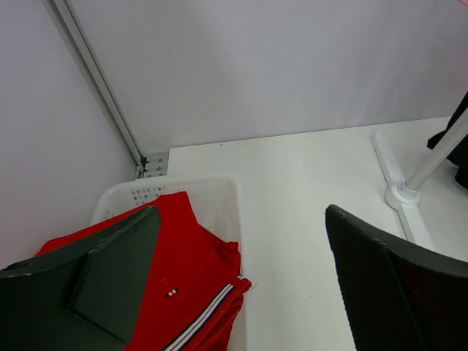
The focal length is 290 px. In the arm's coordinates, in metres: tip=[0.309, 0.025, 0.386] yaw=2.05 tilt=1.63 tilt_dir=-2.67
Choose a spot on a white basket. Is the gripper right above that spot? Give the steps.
White basket: pixel (212, 194)
Spot straight below the gripper: below the image
Offset right in the image ≈ -0.082 m
Offset up in the image ≈ 0.259 m
Image right, in the arm's axes = (cos(yaw), sin(yaw)) = (cos(2.05), sin(2.05)) = (-0.461, 0.887)
Image up, in the arm's axes = (-sin(yaw), cos(yaw)) = (-0.887, -0.461)
Move = offset right × image right + offset up × image up = -0.082 × (-0.461, 0.887) + 0.259 × (-0.887, -0.461) = (-0.192, -0.192) m
New position = tip + move = (0.309, 0.025) + (-0.192, -0.192) = (0.117, -0.167) m
Distance to move = √((-0.192)² + (-0.192)²) = 0.272 m
Lined up (within 0.02 m)? 0.272 ≥ 0.02, so no
